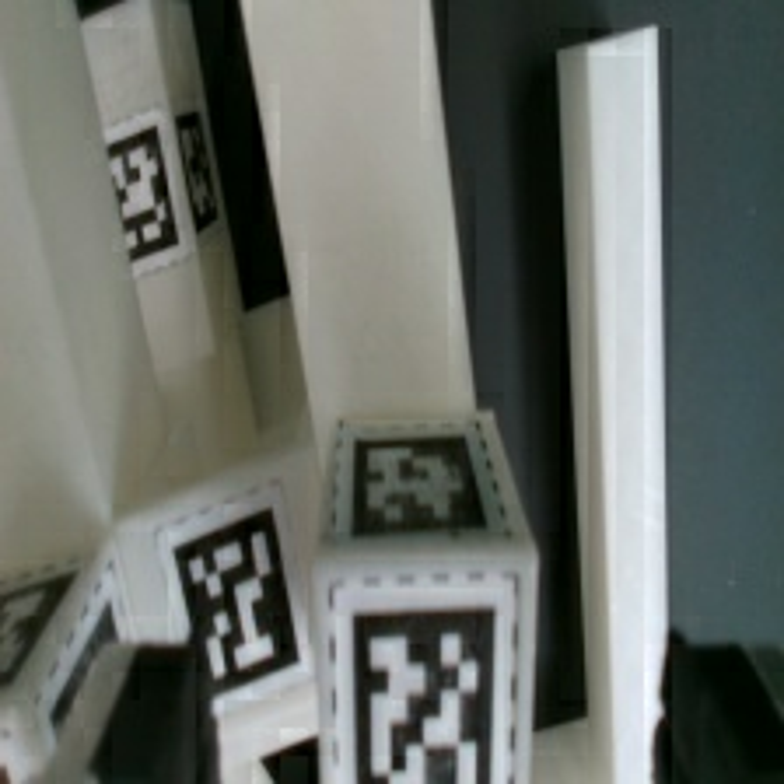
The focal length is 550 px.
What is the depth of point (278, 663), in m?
0.11
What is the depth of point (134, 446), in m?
0.12
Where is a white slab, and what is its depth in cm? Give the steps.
Location: (348, 96)
Edge pixels: (280, 233), (449, 205)
Apparent size = sqrt((449 - 280)**2 + (233 - 205)**2) = 171 px
True size ~ 3.0 cm
Distance = focal length * true size / apparent size = 550 * 3.0 / 171 = 9.6 cm
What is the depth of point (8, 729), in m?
0.08
